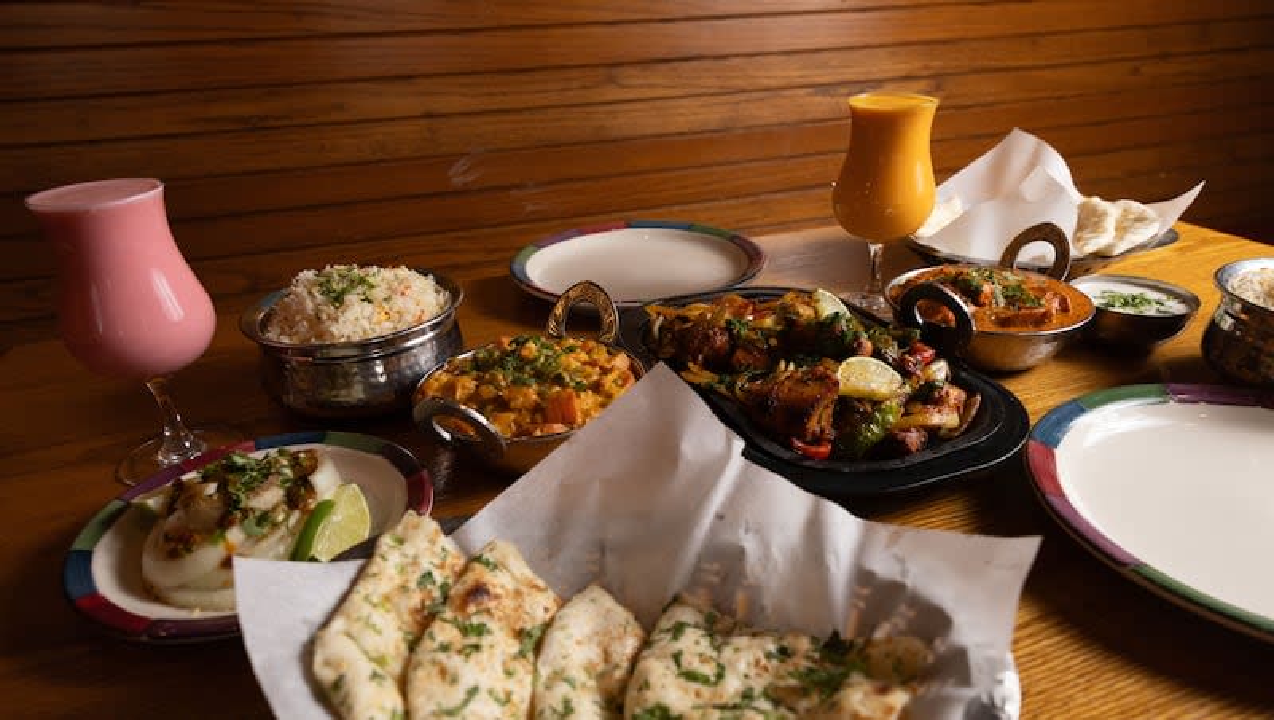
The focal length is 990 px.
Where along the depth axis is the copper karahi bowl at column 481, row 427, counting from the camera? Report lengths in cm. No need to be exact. 55 cm.
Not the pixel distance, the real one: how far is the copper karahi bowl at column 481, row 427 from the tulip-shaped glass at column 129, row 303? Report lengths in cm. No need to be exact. Roughly 25 cm.
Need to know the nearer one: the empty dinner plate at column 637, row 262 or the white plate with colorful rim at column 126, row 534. The white plate with colorful rim is in front.
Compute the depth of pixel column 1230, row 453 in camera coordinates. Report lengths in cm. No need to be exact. Maybe 60 cm.
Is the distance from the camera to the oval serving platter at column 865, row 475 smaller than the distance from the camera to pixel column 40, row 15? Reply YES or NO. YES
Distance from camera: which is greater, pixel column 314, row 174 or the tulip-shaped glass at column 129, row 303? Pixel column 314, row 174 lies farther out.
